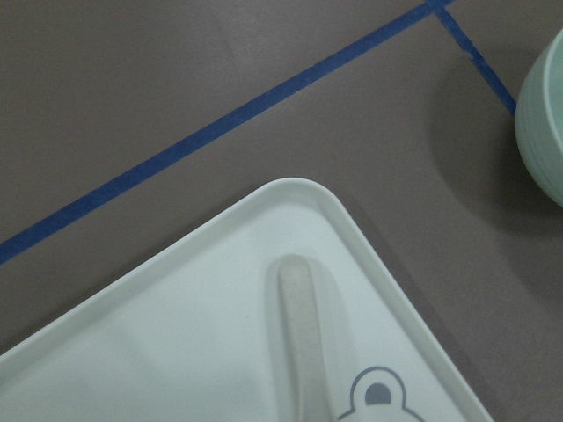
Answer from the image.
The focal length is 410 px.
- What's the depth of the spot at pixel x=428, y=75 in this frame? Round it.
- about 26 centimetres
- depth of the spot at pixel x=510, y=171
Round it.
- about 26 centimetres
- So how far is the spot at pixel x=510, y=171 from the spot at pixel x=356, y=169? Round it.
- about 10 centimetres
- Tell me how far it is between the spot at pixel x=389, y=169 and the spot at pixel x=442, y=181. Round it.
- about 3 centimetres
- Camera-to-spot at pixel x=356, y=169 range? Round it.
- about 25 centimetres
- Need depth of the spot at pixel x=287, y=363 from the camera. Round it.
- about 22 centimetres
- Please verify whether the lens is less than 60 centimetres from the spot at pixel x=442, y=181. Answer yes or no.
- yes
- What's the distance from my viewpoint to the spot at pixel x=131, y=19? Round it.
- about 25 centimetres
